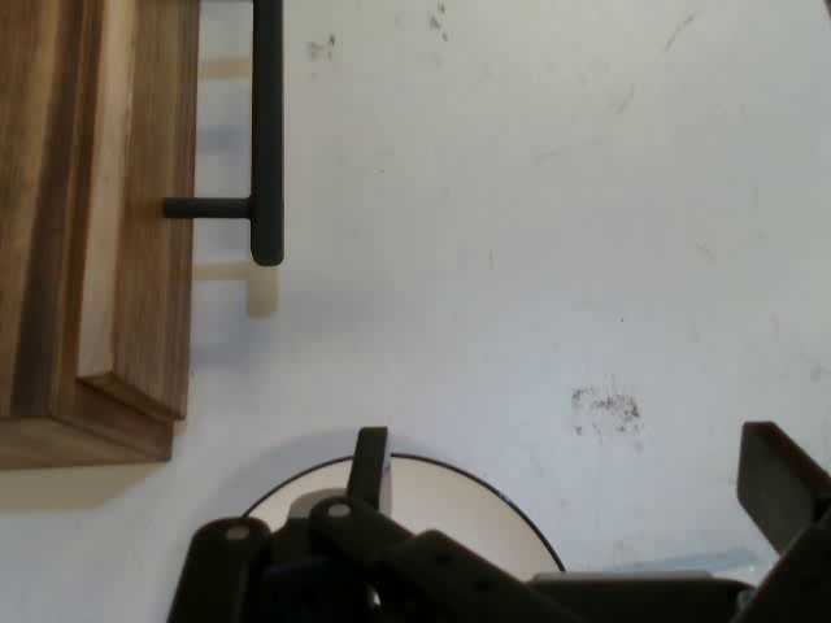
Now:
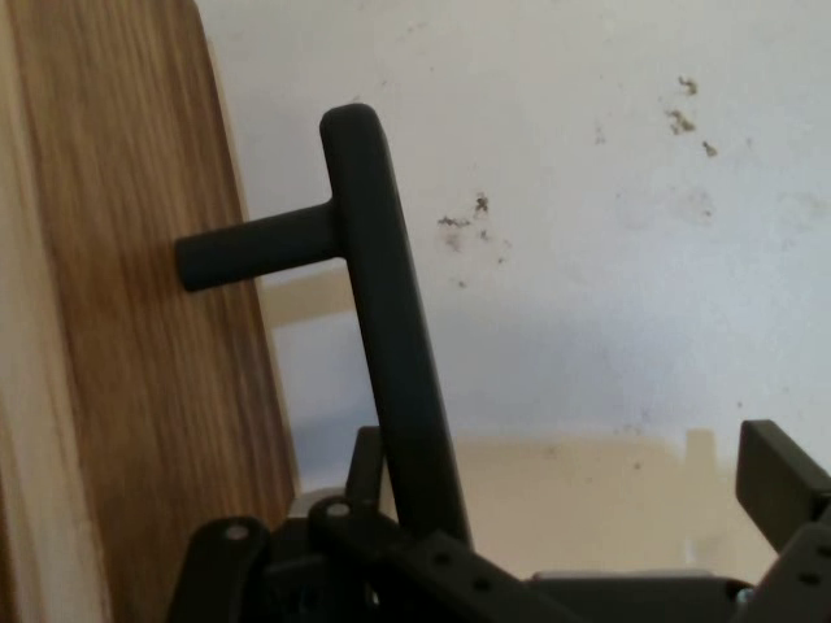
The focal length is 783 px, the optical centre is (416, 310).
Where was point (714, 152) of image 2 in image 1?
[447, 39]
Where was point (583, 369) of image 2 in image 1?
[365, 124]
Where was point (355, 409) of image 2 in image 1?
[241, 126]
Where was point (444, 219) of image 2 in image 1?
[310, 44]
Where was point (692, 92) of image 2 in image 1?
[442, 12]
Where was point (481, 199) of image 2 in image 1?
[331, 38]
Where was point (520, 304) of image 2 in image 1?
[340, 89]
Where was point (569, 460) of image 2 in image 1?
[348, 164]
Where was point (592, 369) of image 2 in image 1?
[369, 125]
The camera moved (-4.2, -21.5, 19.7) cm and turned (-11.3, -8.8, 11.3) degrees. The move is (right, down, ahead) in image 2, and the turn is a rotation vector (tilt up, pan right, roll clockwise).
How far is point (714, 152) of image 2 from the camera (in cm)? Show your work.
Match in image 1: (447, 39)
Lens distortion: small
With the camera's turn undone = (447, 39) rotated by (11.3, 8.8, -11.3) degrees = (501, -167)
Disparity in y = -167 - 152 = -319 px
Pixels from centre = -167 - 310 = -477 px
Depth = (focal length * move down - pixels from centre * move ahead) / disparity = (783 * (-21.5) - (-477) * 19.7) / (-319) = (-16834.5 - (-9396.9)) / (-319) = -7437.6 / (-319) = 23.3 cm
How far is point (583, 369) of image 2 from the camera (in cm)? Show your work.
Match in image 1: (365, 124)
Lens distortion: small
With the camera's turn undone = (365, 124) rotated by (11.3, 8.8, -11.3) degrees = (432, -45)
Disparity in y = -45 - 369 = -414 px
Pixels from centre = -45 - 310 = -355 px
Depth = (focal length * move down - pixels from centre * move ahead) / disparity = (783 * (-21.5) - (-355) * 19.7) / (-414) = (-16834.5 - (-6993.5)) / (-414) = -9841 / (-414) = 23.8 cm
